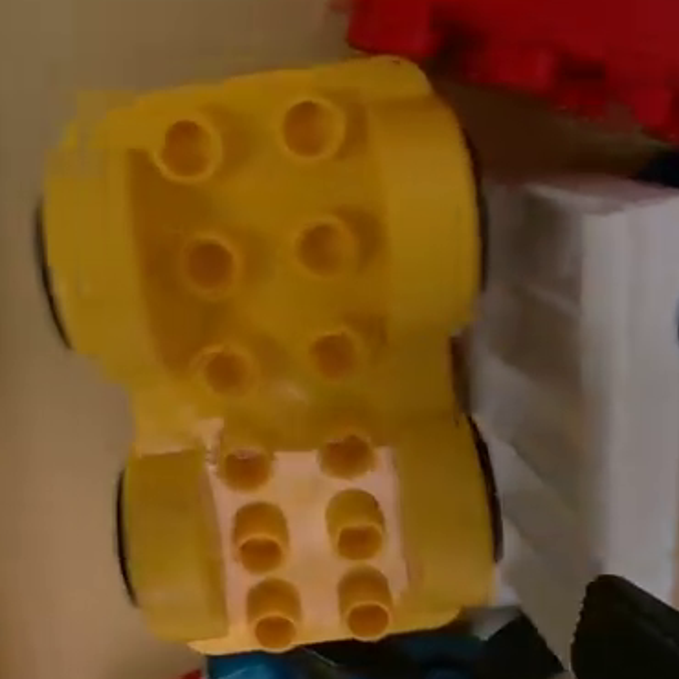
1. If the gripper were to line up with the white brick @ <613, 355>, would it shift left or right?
right
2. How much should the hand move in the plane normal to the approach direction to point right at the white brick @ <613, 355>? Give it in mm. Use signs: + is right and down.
[45, -32]
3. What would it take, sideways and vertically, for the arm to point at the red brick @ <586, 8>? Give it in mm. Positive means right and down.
[39, -73]
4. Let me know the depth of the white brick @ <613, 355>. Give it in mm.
94
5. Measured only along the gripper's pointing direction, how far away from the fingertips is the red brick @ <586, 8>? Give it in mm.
29
